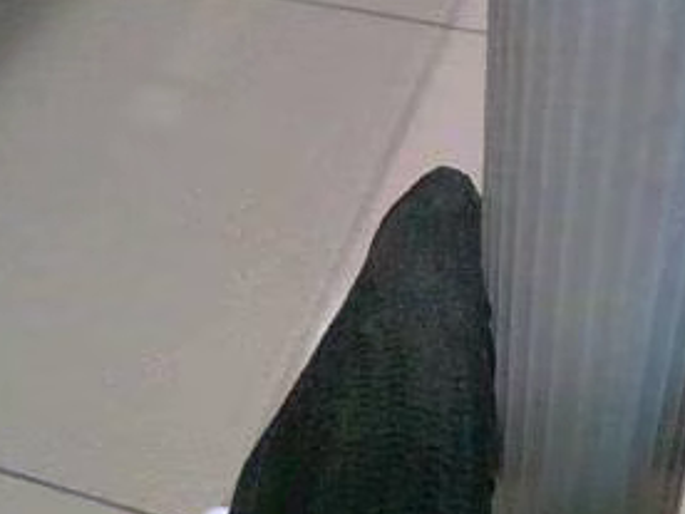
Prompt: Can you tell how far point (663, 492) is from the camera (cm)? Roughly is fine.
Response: That's 9 cm.

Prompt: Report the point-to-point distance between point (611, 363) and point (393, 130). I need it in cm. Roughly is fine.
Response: Somewhere around 90 cm.

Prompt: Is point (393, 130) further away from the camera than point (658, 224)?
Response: Yes

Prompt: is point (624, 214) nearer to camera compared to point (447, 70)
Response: Yes

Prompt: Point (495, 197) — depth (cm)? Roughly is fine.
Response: That's 7 cm.

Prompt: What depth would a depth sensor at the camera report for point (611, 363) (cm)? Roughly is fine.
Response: 7 cm or so.

